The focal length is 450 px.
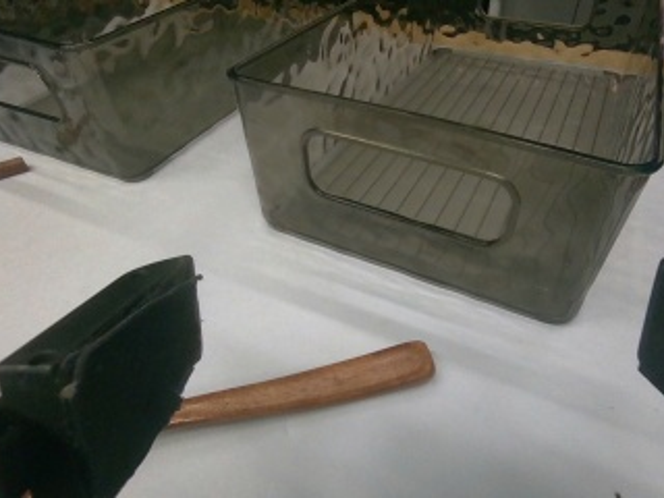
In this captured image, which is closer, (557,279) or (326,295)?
(557,279)

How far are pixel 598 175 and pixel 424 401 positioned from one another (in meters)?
0.093

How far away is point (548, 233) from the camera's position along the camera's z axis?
14.8cm

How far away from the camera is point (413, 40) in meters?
0.333

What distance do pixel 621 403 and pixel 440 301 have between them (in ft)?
0.244

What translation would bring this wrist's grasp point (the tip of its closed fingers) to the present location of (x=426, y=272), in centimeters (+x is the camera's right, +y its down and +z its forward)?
(2.2, 0.4, 8.0)

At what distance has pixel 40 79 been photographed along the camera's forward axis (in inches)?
10.42

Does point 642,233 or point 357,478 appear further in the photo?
point 642,233

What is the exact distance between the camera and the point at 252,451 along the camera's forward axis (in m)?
0.150

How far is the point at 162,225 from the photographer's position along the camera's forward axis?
23.7cm

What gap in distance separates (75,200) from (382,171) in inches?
6.66

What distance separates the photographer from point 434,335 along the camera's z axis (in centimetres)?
17.6

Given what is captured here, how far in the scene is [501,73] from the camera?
339 mm

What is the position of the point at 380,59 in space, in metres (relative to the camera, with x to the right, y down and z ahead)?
(0.032, -0.124, 0.293)

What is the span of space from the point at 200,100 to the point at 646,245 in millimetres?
262

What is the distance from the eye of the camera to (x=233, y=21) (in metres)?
0.291

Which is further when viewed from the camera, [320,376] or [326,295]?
[326,295]

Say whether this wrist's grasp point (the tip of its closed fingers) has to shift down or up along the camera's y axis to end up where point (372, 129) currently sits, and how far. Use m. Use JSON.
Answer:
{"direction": "up", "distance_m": 0.048}

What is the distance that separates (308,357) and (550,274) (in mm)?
96

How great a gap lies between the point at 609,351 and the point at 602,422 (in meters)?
0.030

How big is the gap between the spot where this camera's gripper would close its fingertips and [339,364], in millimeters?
64

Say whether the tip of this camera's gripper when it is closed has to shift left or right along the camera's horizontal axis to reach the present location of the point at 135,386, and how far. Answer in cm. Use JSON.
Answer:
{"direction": "left", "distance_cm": 4.7}

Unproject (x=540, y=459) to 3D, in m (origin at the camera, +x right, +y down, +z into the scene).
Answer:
(0.067, 0.067, 0.138)

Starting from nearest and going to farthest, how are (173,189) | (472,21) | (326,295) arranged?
(326,295)
(173,189)
(472,21)

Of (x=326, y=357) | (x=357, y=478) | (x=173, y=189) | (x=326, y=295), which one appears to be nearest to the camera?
(x=357, y=478)

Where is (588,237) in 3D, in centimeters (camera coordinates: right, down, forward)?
(8.5, -0.4, 14.2)

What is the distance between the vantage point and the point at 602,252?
14.8 cm
